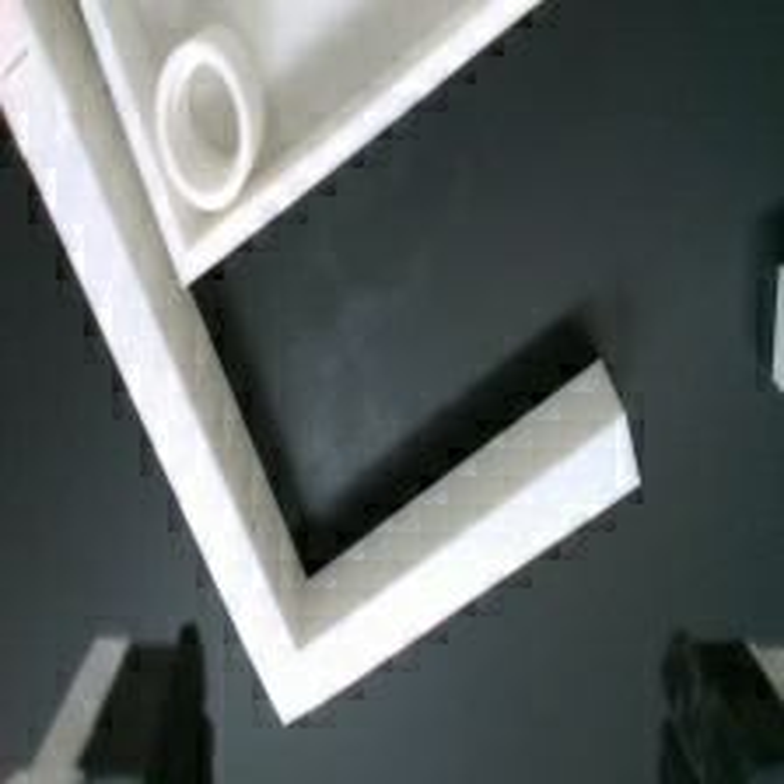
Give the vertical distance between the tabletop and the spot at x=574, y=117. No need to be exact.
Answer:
0.00 m
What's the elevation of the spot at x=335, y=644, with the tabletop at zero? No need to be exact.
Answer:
0.03 m
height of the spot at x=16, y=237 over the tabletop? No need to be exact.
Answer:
0.00 m
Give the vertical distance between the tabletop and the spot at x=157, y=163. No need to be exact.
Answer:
0.03 m
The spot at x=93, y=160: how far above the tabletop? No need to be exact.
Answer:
0.03 m
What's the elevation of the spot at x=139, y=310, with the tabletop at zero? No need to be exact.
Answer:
0.03 m
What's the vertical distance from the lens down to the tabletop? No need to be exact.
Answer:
0.22 m
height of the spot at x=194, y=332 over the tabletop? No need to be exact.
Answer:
0.02 m
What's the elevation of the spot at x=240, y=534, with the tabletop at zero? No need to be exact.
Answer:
0.03 m
